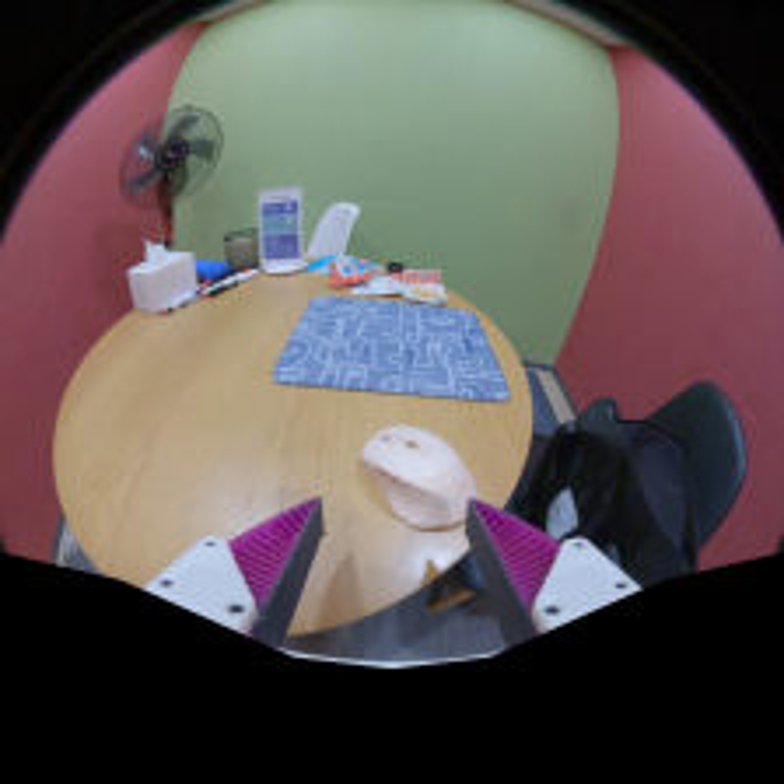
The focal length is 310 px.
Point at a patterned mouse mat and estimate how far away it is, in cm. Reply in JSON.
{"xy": [390, 344], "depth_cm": 43.6}
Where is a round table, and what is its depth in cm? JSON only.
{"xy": [159, 439], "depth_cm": 26.2}
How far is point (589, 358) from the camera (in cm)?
137.6
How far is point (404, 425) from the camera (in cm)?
32.6
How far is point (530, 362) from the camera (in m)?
1.761
